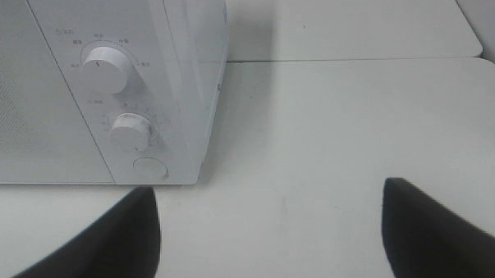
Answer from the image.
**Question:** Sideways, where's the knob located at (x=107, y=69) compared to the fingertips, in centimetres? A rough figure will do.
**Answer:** Left 12 cm.

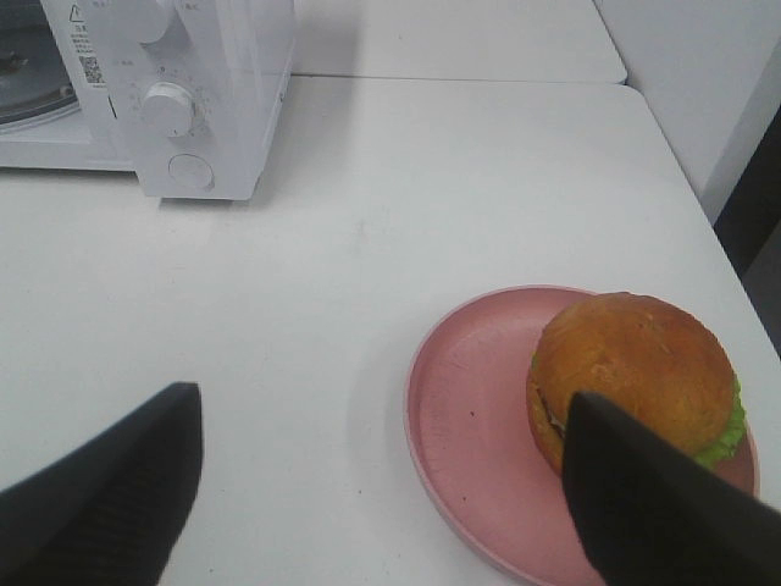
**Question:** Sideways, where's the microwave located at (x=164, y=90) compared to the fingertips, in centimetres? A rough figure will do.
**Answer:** Left 16 cm.

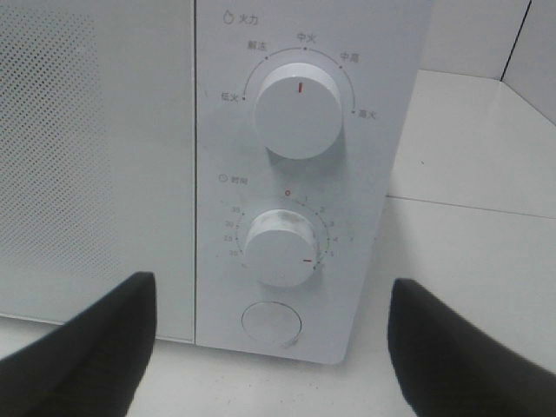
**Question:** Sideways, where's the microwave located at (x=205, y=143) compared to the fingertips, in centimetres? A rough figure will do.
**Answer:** Left 3 cm.

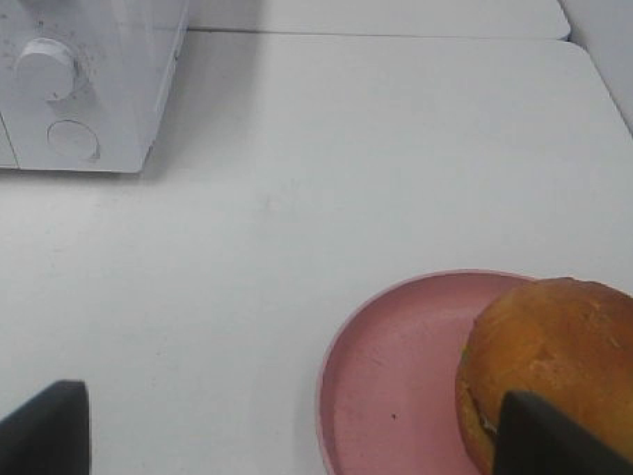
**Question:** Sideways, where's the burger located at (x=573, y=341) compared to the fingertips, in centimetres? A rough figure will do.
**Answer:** Right 12 cm.

